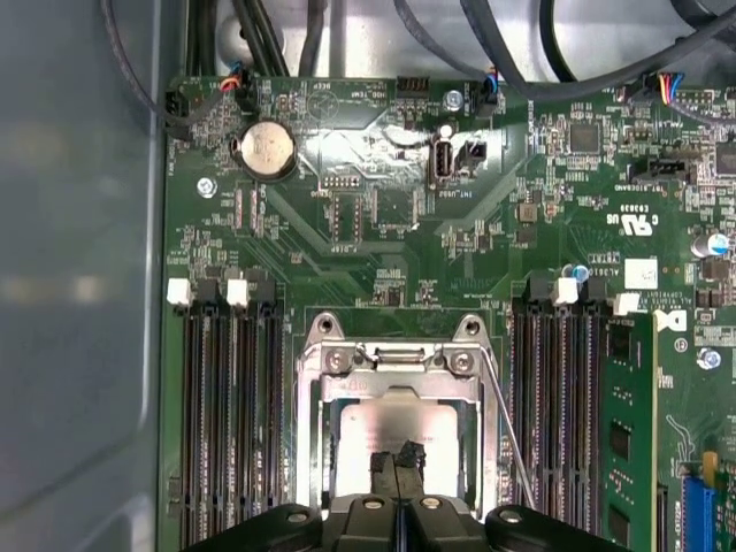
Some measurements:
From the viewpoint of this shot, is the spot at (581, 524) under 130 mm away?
no
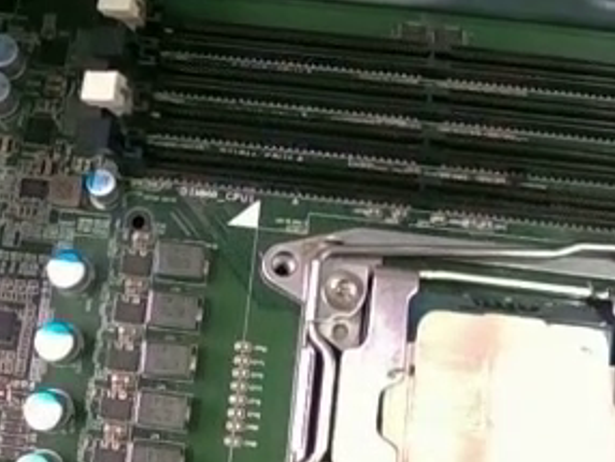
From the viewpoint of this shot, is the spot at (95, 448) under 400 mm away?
yes
